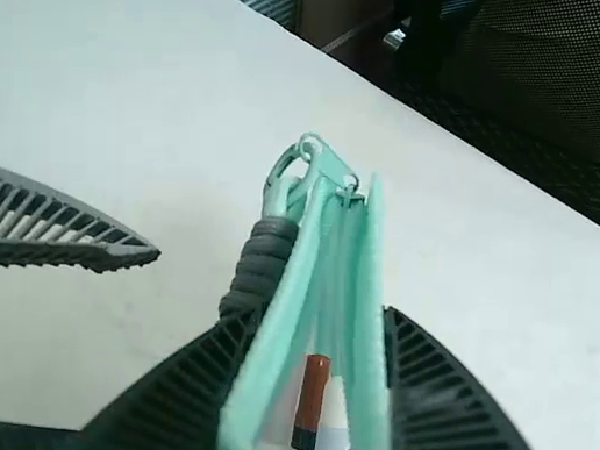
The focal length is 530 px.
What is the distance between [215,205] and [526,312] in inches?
9.26

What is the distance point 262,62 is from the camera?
47.8 cm

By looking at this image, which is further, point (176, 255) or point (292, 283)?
point (176, 255)

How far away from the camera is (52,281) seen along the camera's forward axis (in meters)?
0.318

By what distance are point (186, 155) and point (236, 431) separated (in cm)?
32.2

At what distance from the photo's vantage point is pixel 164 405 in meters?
0.097

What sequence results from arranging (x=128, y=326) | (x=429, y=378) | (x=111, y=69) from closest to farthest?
(x=429, y=378) < (x=128, y=326) < (x=111, y=69)

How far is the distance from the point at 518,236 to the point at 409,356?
0.344 metres

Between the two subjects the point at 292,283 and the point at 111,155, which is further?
the point at 111,155

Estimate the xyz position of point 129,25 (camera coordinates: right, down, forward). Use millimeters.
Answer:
(-152, -178, 469)

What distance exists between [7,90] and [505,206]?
39.8 cm

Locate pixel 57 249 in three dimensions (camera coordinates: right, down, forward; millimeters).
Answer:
(-66, 7, 143)

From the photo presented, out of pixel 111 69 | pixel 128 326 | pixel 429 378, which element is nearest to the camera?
pixel 429 378

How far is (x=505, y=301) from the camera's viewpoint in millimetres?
384

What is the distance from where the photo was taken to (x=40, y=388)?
0.925ft

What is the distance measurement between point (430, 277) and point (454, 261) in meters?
0.026

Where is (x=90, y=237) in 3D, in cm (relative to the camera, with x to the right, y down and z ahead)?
(-6.2, 0.4, 15.5)

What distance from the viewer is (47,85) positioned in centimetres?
40.6

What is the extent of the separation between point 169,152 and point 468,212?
0.237 metres

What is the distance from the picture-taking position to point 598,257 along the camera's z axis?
425 mm

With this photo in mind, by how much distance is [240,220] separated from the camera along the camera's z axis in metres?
0.373

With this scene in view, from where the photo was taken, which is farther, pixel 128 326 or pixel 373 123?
pixel 373 123

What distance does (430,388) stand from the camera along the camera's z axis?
0.330 feet
